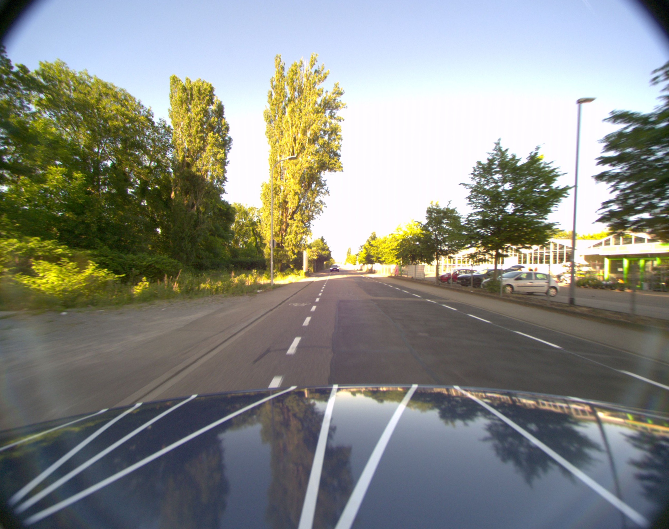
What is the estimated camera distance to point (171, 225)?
119ft

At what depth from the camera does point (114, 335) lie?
5.63m

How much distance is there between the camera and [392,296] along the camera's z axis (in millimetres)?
12719

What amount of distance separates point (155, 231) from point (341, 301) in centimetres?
3832

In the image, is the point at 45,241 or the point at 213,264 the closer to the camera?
the point at 45,241

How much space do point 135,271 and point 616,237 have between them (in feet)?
94.6

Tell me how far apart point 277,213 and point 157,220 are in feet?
71.2

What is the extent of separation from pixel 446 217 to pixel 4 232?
99.9 feet

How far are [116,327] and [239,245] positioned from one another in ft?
232

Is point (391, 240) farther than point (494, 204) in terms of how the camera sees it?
Yes

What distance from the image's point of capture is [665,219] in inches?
240

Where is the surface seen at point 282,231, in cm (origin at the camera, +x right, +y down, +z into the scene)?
(-706, -468, 3121)

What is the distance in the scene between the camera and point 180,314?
805 centimetres

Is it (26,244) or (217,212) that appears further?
(217,212)

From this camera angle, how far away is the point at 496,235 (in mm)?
12387

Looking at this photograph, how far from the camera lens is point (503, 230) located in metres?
11.0

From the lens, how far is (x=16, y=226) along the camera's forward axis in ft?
52.6

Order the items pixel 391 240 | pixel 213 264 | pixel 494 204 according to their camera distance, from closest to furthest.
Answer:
pixel 494 204 → pixel 391 240 → pixel 213 264

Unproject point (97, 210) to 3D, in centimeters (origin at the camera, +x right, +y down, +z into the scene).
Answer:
(-2257, -535, 2227)

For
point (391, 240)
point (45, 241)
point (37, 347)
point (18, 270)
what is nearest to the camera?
point (37, 347)

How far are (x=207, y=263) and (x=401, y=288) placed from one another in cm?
3579

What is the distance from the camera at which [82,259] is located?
15973 mm

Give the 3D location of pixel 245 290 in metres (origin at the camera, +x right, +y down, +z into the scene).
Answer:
(-5.20, 1.31, 13.44)
